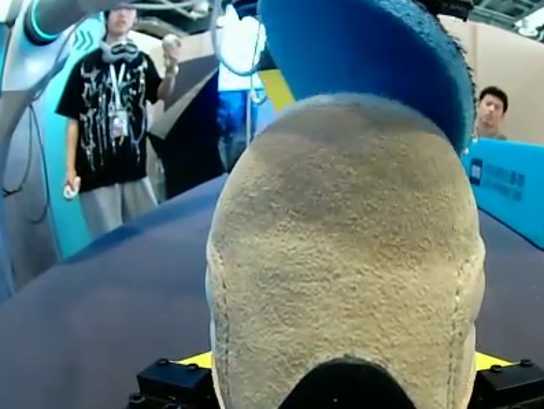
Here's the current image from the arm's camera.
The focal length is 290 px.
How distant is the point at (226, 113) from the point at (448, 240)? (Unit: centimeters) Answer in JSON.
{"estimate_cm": 222.1}

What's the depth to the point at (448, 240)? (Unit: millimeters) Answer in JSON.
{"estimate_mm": 60}

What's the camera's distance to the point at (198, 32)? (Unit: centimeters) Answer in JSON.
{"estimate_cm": 241.9}

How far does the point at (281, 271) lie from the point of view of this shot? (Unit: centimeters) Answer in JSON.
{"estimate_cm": 6.7}

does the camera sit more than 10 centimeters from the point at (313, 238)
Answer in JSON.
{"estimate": false}

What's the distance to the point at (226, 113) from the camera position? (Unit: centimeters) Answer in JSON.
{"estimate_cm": 212.7}

